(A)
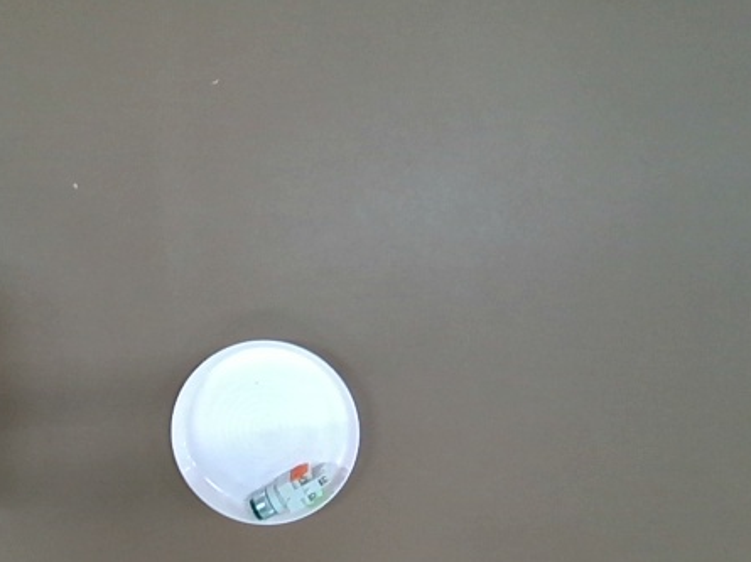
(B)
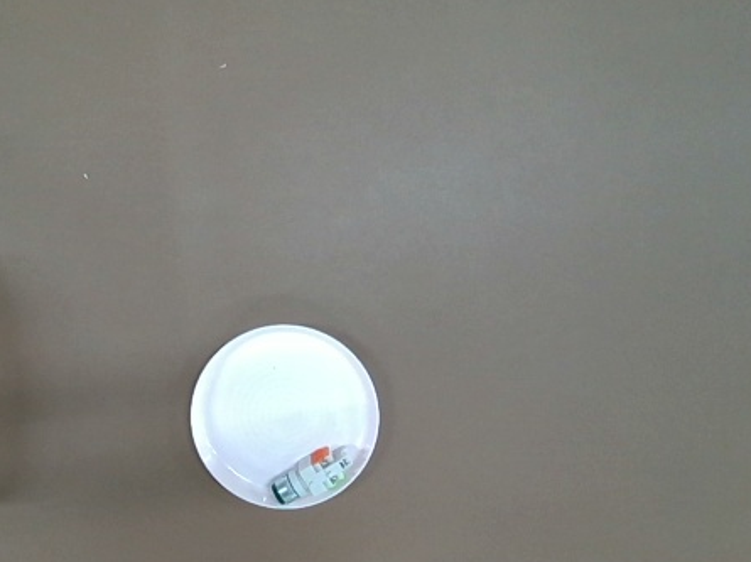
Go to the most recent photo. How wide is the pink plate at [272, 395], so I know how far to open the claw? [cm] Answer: 18.6
